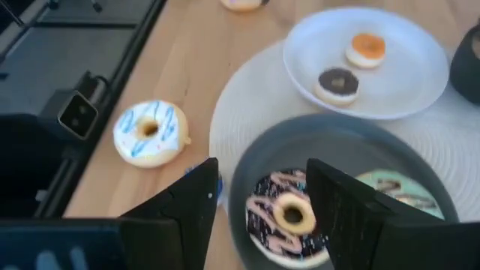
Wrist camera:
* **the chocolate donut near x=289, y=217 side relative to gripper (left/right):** right
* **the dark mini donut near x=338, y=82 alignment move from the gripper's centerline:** right: 11 cm, up: 1 cm
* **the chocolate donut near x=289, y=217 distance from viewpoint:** 21 cm
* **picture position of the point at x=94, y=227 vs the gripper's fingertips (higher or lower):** lower
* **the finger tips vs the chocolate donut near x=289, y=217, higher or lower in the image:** higher
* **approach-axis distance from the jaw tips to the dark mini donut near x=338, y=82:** 19 cm
